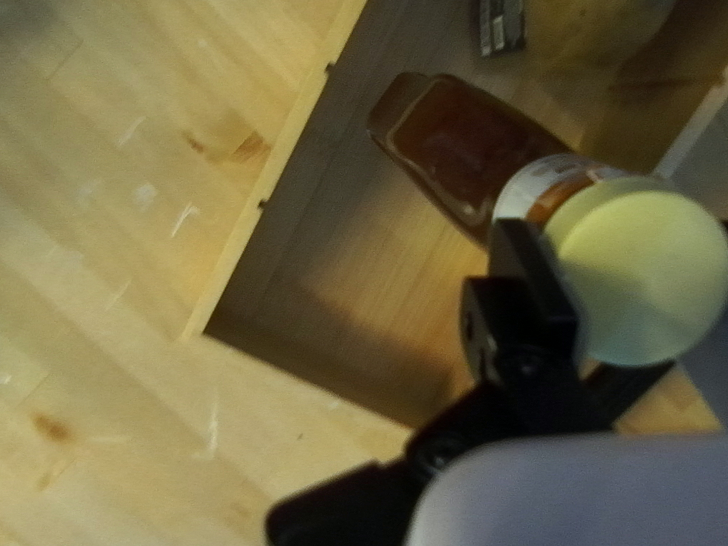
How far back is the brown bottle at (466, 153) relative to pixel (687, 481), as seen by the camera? 4.9 in
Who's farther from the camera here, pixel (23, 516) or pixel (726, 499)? pixel (23, 516)
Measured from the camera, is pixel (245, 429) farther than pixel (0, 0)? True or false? true
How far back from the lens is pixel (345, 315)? 15.6 in
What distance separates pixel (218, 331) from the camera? 13.7 in
